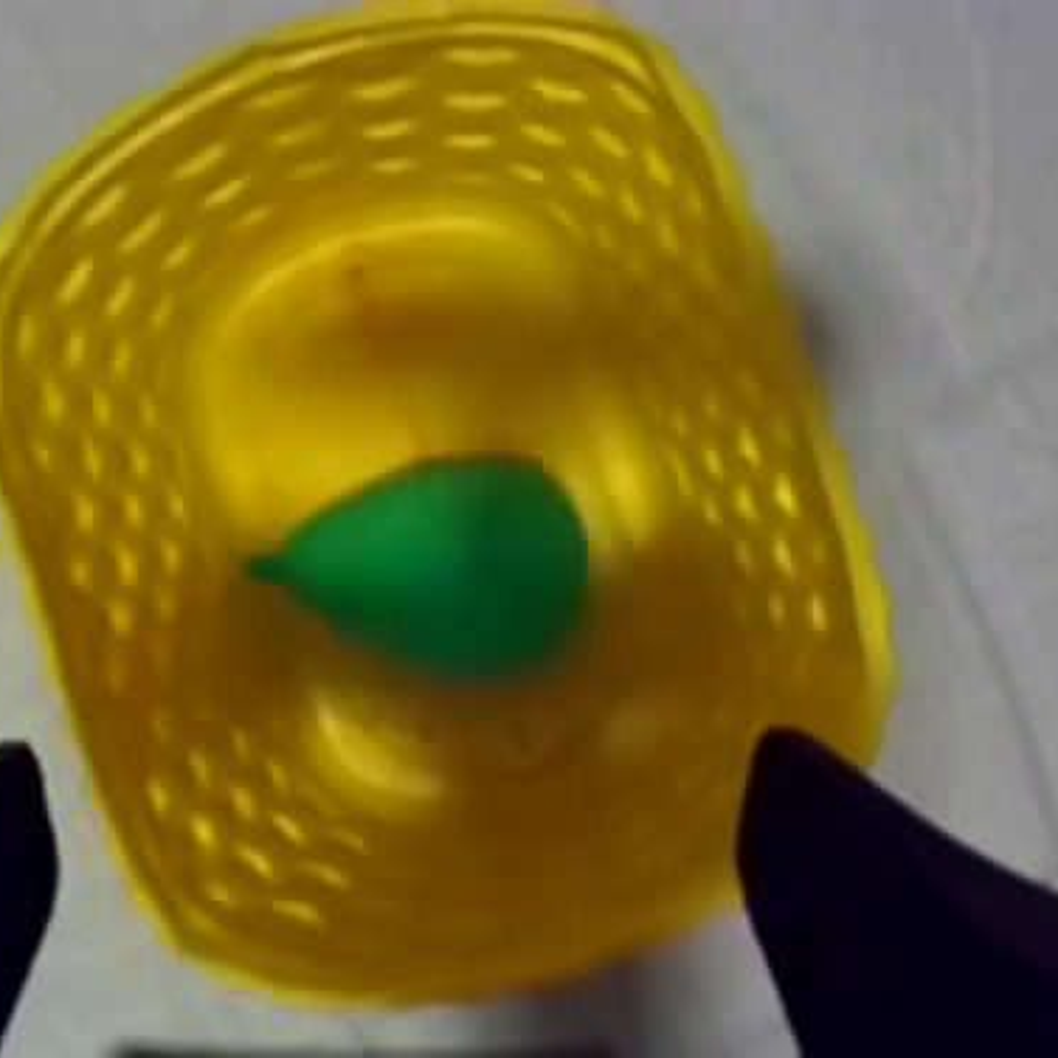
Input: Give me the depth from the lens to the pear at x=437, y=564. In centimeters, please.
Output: 26.8cm.
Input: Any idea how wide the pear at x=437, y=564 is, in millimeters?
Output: 54mm.
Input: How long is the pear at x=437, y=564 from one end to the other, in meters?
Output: 0.091m.
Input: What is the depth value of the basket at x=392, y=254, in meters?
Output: 0.320m.
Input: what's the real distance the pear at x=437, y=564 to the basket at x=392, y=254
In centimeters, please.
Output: 10.5cm.
